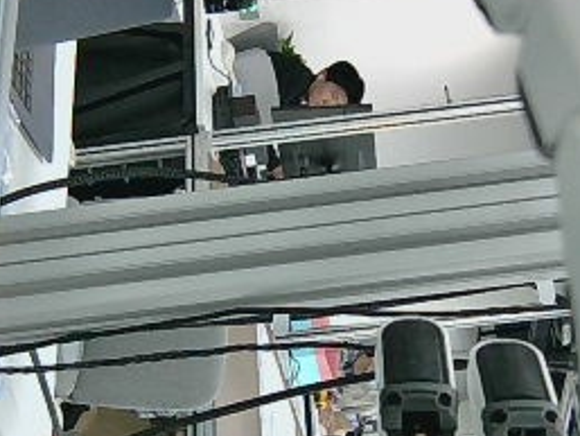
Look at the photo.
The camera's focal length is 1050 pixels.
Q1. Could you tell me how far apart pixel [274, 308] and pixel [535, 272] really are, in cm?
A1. 13cm

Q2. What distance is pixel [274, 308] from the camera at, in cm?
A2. 51cm

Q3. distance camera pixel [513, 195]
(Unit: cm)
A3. 50cm

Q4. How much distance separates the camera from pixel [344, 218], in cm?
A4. 51cm

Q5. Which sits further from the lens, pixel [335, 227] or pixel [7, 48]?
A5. pixel [335, 227]

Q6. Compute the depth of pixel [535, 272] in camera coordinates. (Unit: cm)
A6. 50cm

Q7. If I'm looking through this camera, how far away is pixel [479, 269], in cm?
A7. 50cm

